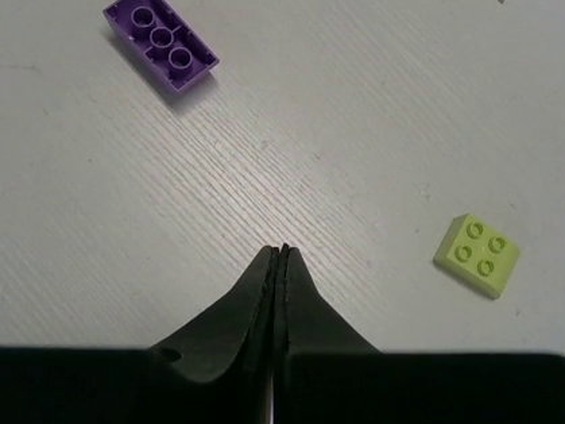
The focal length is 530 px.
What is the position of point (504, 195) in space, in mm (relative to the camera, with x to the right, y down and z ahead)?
(146, -11, 339)

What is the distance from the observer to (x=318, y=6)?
1.124 feet

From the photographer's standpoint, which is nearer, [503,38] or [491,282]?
[491,282]

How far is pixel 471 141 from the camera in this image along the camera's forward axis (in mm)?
342

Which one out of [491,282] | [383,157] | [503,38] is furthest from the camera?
[503,38]

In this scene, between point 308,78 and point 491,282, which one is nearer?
point 491,282

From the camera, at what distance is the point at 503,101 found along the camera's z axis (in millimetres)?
351

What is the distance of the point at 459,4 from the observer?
359 millimetres

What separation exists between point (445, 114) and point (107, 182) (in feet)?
0.709

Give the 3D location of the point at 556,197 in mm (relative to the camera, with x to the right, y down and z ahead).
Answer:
(183, -9, 344)

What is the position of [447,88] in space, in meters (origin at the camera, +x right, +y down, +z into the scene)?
(0.110, -0.082, 0.346)

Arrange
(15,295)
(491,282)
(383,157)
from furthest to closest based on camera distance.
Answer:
(383,157) → (491,282) → (15,295)

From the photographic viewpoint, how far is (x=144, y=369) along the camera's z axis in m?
0.038

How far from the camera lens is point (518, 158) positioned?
0.345 metres

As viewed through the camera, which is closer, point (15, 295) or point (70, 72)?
point (15, 295)

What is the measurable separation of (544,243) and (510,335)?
6.5 centimetres

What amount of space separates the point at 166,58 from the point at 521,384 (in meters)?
0.306

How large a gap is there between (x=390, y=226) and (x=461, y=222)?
43 millimetres

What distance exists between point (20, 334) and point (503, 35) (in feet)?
1.168

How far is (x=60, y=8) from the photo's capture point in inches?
12.50

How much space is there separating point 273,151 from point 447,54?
13.9cm

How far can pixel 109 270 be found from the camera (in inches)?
11.67

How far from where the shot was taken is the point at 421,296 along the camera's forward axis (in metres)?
0.320
